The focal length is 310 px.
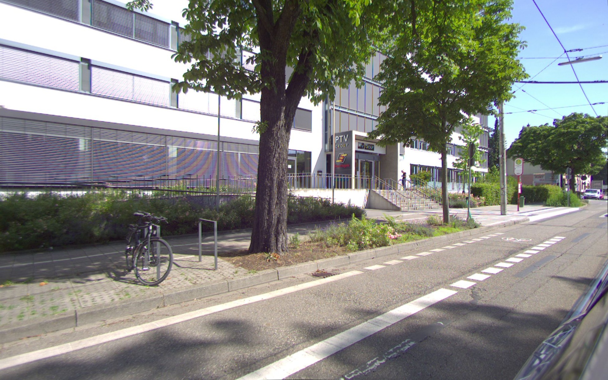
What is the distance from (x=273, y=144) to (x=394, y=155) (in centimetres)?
1118

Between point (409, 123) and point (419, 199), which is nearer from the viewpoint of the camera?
point (409, 123)

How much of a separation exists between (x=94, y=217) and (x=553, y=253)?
11.7m

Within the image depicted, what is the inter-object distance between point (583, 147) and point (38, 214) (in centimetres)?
4325

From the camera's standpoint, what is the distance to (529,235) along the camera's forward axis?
10.5m

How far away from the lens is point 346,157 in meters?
22.8

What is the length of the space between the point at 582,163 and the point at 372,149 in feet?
86.3

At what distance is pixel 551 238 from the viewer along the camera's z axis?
9861mm

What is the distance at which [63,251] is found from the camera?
720 centimetres

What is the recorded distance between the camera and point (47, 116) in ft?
44.5

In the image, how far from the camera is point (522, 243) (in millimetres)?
8851

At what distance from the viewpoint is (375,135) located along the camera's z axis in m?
13.6

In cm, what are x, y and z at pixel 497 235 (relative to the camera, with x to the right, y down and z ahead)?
(664, 160, 1059)

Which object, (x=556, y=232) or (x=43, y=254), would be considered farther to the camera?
(x=556, y=232)

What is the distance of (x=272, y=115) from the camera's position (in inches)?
256

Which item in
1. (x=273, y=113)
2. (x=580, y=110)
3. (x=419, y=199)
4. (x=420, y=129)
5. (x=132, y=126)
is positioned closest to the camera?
(x=273, y=113)

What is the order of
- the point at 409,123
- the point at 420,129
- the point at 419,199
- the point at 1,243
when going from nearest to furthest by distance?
the point at 1,243 < the point at 420,129 < the point at 409,123 < the point at 419,199

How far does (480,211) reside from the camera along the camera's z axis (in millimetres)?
20114

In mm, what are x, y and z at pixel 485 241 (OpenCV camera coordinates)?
(5475, 1575, 9274)

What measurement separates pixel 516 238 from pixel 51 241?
1288 centimetres

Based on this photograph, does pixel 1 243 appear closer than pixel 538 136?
Yes

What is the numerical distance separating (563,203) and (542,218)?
45.8ft

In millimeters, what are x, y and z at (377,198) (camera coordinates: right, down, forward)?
(5183, 752, 20857)
